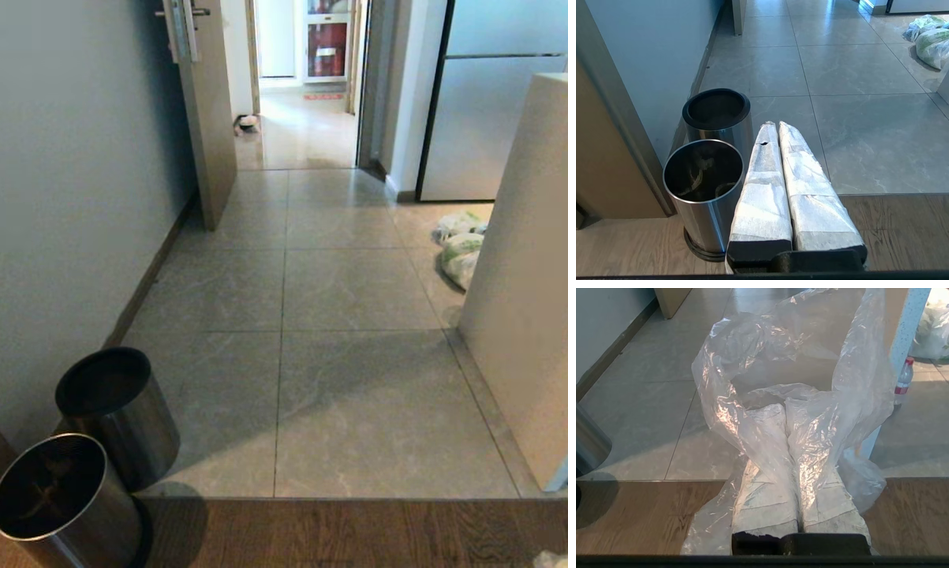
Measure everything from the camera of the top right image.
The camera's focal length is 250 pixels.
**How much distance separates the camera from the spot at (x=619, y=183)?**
I'd estimate 69.9 centimeters.

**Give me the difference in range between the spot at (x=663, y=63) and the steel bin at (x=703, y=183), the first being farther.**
Around 17.2 centimeters deeper.

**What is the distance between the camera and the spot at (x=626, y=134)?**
About 58.9 centimeters.

